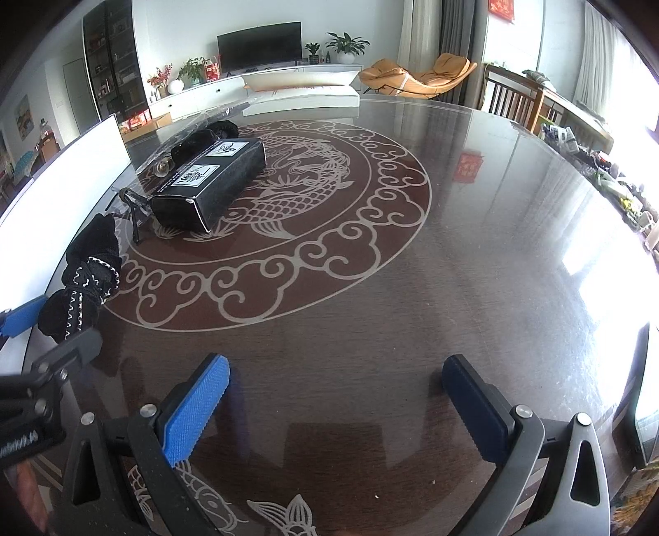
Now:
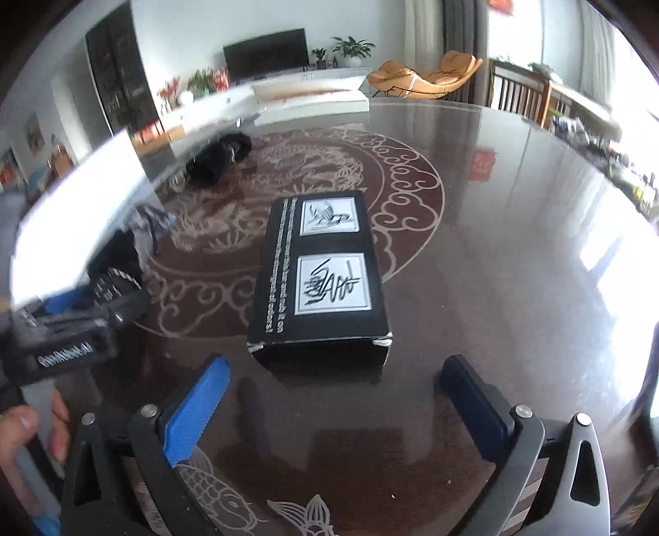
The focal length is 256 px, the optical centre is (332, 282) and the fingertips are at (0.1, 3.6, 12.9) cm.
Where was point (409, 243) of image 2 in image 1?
[394, 238]
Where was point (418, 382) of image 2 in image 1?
[403, 380]
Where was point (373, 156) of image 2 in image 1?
[361, 150]
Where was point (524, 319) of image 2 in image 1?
[509, 320]
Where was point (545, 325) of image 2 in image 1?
[530, 327]
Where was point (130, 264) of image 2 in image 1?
[109, 251]
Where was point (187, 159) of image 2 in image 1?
[173, 144]
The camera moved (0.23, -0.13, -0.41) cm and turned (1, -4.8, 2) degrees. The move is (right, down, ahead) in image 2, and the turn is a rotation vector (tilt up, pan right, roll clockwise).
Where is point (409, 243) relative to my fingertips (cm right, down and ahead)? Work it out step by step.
Same point in image 1: (394, 238)
Lens distortion: small
With the camera's turn undone = (394, 238) rotated by (-1, 4.8, -2) degrees = (415, 239)
Disparity in x = 415 - 409 = 6 px, too small to triangulate
Depth by eye ~ 16.9 cm
Right of the camera ~ 5.3 cm
Down from the camera ~ -2.7 cm
Offset = (right, down, depth) - fingertips = (5.3, -2.7, 16.9) - (0.1, 3.6, 12.9) = (5.2, -6.3, 4.0) cm
Between the fingers? no
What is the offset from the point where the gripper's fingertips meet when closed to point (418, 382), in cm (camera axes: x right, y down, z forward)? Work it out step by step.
Same point in image 1: (403, 380)
Lens distortion: too large to triangulate
Depth by eye ~ 11.3 cm
Right of the camera ~ 4.2 cm
Down from the camera ~ 4.8 cm
Offset = (right, down, depth) - fingertips = (4.2, 4.8, 11.3) - (0.1, 3.6, 12.9) = (4.1, 1.2, -1.6) cm
Between the fingers? maybe
